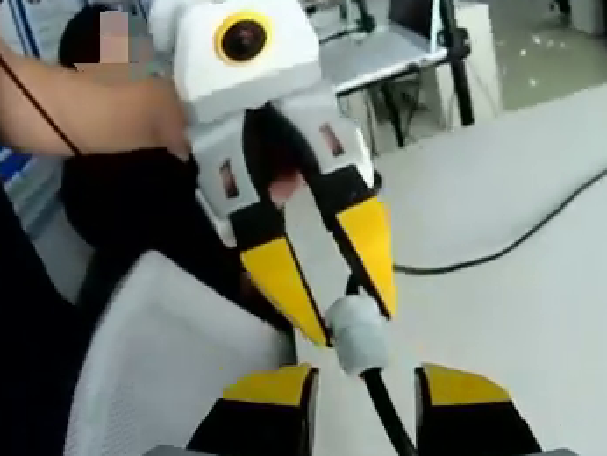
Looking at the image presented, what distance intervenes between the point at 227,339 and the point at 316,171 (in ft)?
0.931

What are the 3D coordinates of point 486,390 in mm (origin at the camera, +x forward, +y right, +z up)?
(81, 45, -44)

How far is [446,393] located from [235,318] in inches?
14.11

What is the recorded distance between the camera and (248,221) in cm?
16.7

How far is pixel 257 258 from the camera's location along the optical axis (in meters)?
0.156

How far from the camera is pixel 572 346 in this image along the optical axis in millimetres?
261

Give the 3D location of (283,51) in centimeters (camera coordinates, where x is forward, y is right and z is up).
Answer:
(17.1, -1.2, 8.7)

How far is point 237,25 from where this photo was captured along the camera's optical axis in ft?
0.501

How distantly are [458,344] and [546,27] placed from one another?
4519 millimetres

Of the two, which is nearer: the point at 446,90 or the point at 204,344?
the point at 204,344

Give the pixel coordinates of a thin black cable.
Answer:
(395, 432)

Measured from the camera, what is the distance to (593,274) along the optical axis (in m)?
0.302

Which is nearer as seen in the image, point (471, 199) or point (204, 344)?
point (204, 344)

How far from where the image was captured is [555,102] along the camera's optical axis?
58.5 centimetres

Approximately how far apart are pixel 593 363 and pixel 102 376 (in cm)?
42.5

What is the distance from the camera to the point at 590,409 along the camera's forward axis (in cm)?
21.0

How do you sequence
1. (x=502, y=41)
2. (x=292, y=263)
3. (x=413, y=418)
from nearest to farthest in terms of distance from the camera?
(x=292, y=263) → (x=413, y=418) → (x=502, y=41)

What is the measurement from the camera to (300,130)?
0.188m
